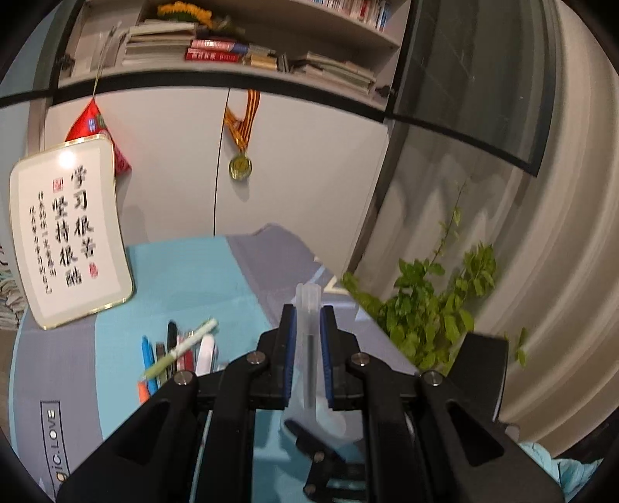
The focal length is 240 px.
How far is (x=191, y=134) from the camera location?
1.525 feet

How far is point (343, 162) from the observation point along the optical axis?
27.58 inches

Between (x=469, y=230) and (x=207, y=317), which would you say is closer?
(x=207, y=317)

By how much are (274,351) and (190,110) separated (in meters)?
0.572

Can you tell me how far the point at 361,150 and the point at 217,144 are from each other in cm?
44.4

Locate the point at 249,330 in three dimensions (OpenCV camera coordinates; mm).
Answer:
(-82, 103, 297)

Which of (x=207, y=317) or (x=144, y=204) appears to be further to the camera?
(x=144, y=204)

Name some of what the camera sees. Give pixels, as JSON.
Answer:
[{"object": "clear pen", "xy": [308, 341]}]

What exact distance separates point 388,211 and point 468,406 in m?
0.897

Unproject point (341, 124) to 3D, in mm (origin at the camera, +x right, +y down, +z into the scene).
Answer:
(92, -379, 621)

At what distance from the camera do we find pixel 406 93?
62.4cm

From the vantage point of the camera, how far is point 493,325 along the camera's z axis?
1.777 feet

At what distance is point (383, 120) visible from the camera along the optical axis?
27.40 inches

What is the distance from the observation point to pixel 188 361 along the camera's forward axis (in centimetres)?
22.2

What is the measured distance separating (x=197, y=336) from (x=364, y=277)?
0.892 m

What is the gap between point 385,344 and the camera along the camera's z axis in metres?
0.325

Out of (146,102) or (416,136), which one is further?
(416,136)

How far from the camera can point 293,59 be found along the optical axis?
0.616 m
